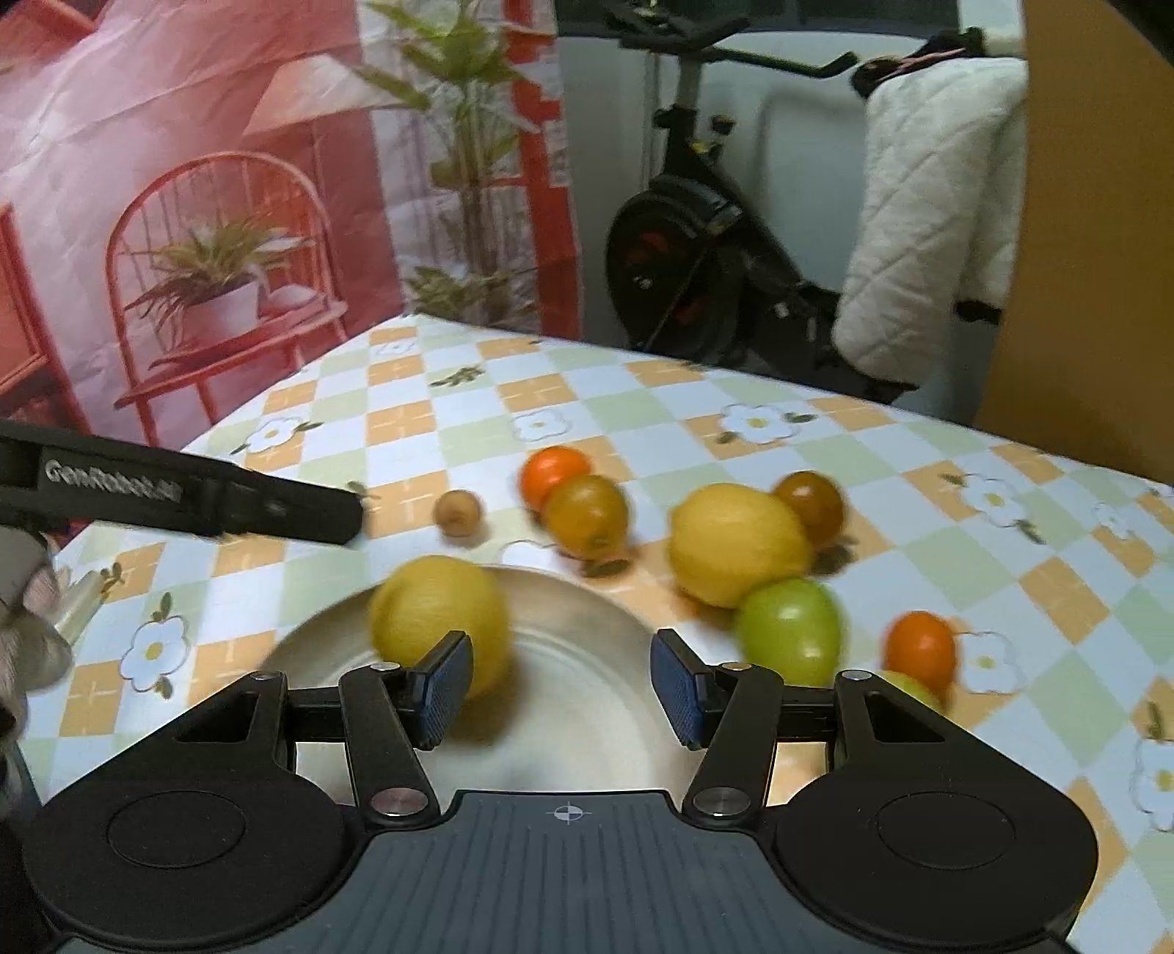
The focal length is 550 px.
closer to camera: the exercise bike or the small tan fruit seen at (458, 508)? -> The small tan fruit
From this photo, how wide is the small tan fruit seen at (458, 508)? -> 2.8 centimeters
